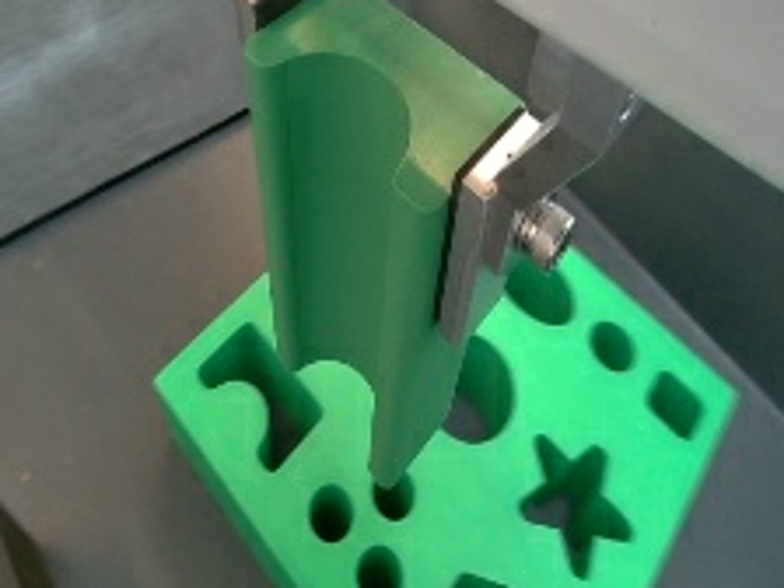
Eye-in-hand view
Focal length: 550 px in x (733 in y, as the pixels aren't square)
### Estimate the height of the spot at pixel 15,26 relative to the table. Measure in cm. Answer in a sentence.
Its height is 7.1 cm.

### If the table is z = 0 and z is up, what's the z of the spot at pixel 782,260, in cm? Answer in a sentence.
It's 5.7 cm up.

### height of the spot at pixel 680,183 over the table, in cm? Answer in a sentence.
It's 5.1 cm up.

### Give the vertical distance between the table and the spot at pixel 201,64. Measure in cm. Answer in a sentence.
Its height is 3.0 cm.

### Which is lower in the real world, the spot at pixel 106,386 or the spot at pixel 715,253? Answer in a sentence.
The spot at pixel 106,386 is lower.

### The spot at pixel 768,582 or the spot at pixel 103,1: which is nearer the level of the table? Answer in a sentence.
The spot at pixel 768,582 is lower.

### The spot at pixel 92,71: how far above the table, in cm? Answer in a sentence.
Its height is 4.6 cm.

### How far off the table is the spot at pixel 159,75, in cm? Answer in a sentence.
Its height is 3.4 cm.

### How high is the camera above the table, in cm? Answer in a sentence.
It's 30.4 cm up.

